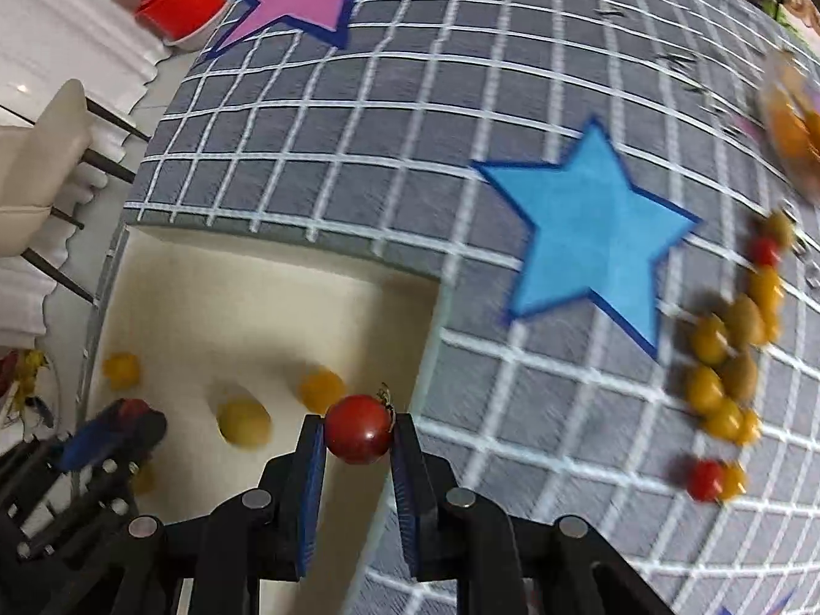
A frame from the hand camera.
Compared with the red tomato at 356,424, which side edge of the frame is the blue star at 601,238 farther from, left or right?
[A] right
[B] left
[B]

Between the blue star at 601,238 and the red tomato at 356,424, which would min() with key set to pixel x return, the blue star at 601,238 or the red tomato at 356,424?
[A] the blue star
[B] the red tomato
[B]

